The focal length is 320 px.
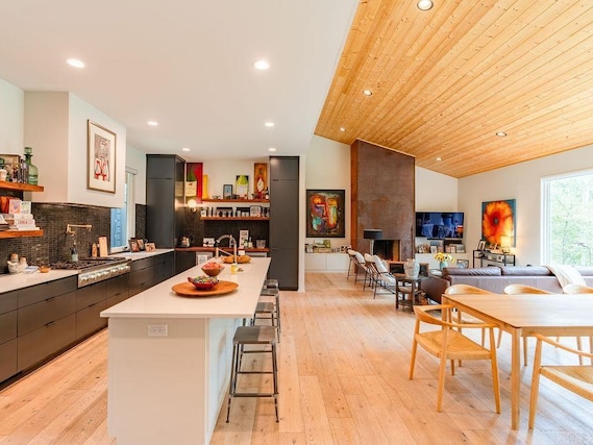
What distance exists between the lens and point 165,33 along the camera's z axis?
7.63ft

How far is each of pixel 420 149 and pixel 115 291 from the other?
7.06 meters

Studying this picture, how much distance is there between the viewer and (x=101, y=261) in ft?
13.3

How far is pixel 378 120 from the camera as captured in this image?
6.77 metres

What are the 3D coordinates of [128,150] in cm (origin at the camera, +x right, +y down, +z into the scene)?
(-298, -127, 562)

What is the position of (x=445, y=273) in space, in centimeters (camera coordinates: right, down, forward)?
(205, 70, 452)

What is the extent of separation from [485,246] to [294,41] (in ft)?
25.0

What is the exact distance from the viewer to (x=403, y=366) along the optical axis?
3137 mm

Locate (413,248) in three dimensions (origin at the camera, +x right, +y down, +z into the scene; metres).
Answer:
(3.04, 0.68, 8.56)

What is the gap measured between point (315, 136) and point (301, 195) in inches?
145

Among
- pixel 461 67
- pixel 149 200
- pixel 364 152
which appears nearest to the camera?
pixel 461 67

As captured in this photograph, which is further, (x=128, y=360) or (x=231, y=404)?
(x=231, y=404)

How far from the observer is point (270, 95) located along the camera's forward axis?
11.3 feet

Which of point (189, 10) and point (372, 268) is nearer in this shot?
point (189, 10)

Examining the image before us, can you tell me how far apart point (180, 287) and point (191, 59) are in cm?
189

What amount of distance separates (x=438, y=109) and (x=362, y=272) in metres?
4.48

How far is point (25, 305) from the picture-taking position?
2645mm

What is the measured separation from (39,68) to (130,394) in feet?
9.57

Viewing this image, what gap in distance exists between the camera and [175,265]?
6.23 meters

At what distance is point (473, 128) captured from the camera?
5946 millimetres

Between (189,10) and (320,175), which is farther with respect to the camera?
(320,175)

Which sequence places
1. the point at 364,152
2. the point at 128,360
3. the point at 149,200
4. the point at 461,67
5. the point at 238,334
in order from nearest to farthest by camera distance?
the point at 128,360
the point at 238,334
the point at 461,67
the point at 149,200
the point at 364,152

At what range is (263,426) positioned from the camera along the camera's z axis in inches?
85.6
